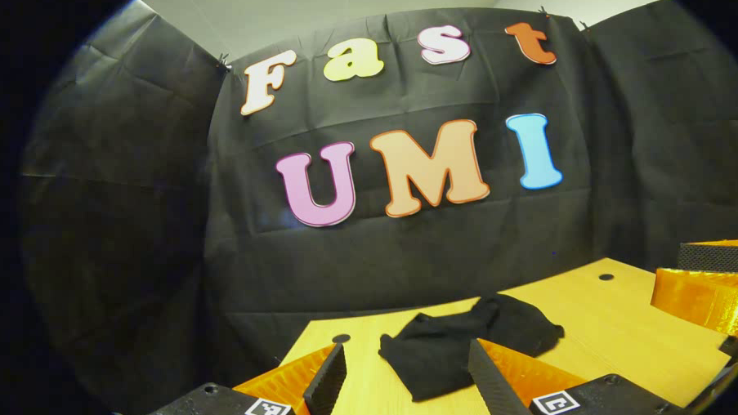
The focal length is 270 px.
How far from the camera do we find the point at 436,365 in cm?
38.8

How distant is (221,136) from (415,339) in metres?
1.09

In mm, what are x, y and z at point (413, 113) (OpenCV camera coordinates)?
(141, -355, 799)

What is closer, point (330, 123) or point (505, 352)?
point (505, 352)

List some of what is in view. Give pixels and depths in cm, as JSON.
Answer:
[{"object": "black garment", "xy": [463, 341], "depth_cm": 44.4}]

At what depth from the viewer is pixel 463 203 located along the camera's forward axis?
30.30 inches

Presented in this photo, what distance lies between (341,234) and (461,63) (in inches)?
32.68

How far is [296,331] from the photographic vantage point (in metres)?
0.84

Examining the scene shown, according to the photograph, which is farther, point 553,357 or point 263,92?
point 263,92

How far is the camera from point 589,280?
507mm

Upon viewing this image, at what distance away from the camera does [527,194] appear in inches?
28.40

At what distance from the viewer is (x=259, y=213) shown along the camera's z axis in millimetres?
883

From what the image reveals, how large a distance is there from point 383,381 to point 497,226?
613 millimetres

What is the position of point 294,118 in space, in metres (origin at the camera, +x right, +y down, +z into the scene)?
(-0.286, -0.380, 0.893)

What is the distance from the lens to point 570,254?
2.223ft

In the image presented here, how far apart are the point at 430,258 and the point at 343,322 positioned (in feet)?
1.15

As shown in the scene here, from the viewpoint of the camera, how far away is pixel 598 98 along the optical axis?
574mm

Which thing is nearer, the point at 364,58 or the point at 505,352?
the point at 505,352
